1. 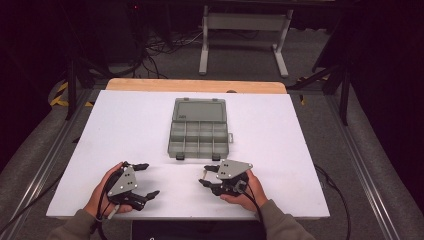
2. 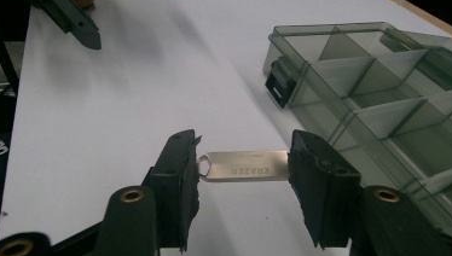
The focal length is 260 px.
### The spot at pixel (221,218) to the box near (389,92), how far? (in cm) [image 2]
15.6 cm

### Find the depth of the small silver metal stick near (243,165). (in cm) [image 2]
9.3 cm

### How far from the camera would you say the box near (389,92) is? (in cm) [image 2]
19.7 cm

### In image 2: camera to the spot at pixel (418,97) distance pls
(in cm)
17.7 cm

